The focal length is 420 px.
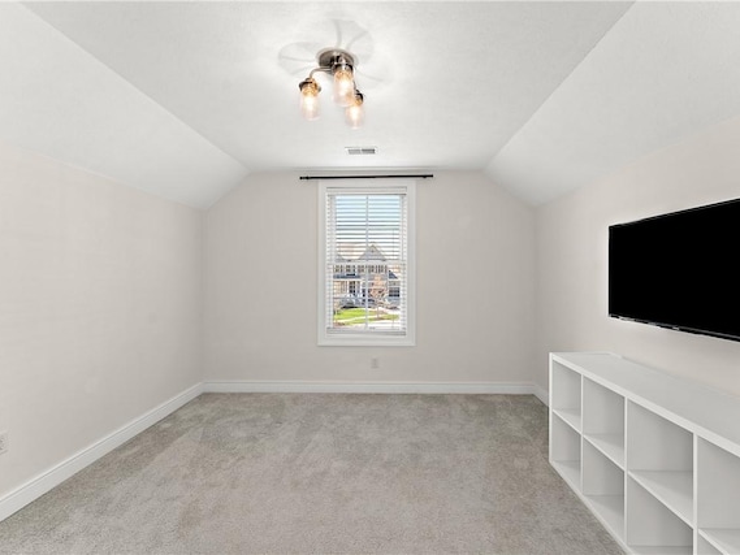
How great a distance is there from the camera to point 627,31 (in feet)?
6.00

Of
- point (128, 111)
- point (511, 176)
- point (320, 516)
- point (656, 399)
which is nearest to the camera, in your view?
point (656, 399)

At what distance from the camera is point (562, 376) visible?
2762mm

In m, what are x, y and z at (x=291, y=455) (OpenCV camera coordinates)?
(-0.57, 1.32, 3.09)

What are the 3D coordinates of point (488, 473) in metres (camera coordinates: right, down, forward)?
(0.79, 1.31, 2.74)

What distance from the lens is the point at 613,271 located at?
2.65 metres

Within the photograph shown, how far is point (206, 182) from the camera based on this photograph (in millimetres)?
4257

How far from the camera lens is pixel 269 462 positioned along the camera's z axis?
299 cm

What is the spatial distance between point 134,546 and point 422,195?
3811mm

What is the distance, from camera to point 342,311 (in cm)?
483

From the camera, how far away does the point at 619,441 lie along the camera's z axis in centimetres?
226

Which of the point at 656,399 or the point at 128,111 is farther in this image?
the point at 128,111

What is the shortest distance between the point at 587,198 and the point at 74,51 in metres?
3.54

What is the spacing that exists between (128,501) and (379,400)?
2406mm

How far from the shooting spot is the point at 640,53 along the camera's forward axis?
1901 mm

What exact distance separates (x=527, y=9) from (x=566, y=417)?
231 cm

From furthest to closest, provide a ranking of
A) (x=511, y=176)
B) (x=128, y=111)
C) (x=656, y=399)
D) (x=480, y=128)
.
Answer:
(x=511, y=176)
(x=480, y=128)
(x=128, y=111)
(x=656, y=399)

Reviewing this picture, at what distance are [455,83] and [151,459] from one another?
3.31 m

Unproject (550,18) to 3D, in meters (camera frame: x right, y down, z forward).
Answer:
(0.81, -1.15, 1.82)

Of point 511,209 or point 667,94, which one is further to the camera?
point 511,209

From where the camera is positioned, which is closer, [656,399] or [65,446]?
[656,399]

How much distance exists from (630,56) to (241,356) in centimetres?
437

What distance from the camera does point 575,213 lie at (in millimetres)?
3594
